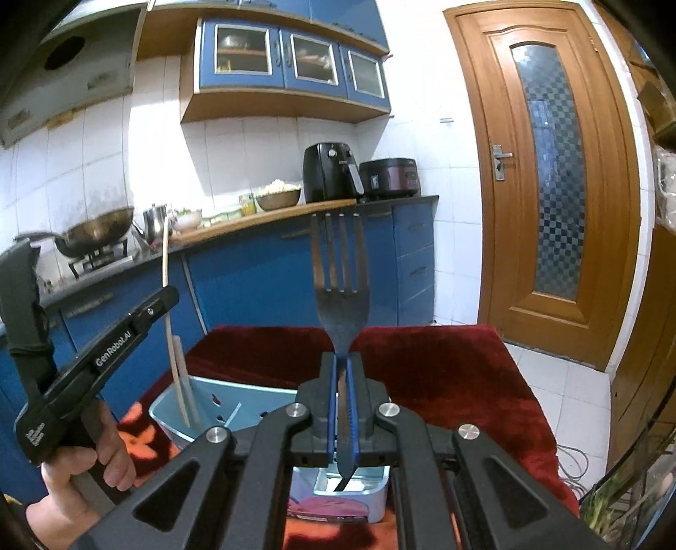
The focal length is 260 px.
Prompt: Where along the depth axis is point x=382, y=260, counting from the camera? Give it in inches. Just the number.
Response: 43.1

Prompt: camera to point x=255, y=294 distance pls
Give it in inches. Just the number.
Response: 28.5

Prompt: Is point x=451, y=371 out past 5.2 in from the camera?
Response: yep

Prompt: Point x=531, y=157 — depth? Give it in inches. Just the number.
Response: 32.3

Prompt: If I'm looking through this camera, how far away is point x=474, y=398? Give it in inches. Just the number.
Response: 10.2

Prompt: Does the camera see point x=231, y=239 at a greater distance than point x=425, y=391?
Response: yep

